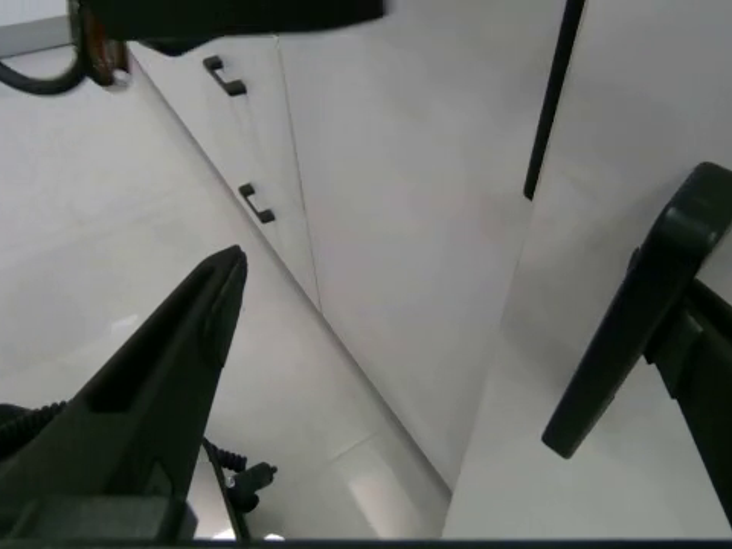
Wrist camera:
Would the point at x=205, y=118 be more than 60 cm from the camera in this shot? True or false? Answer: True
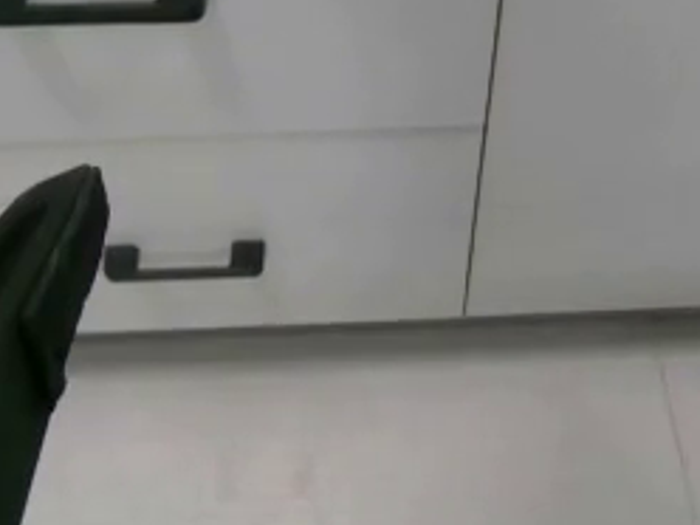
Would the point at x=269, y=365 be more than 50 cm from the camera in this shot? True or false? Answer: True
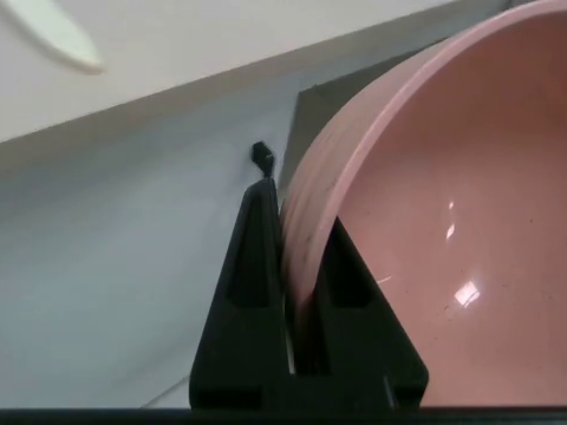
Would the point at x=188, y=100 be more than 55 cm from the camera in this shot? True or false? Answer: False
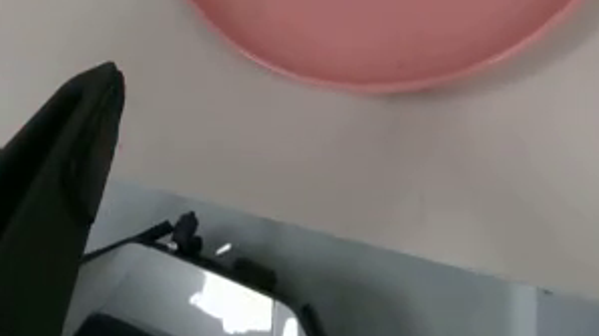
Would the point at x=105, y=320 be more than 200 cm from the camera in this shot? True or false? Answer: False
